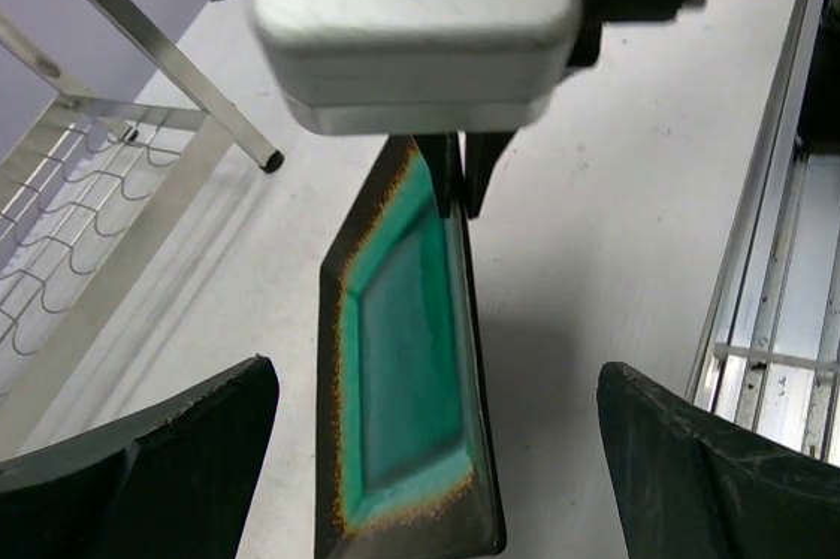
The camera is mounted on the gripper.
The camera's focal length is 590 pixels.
Does the green plate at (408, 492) appear on the right-hand side relative to the gripper?
no
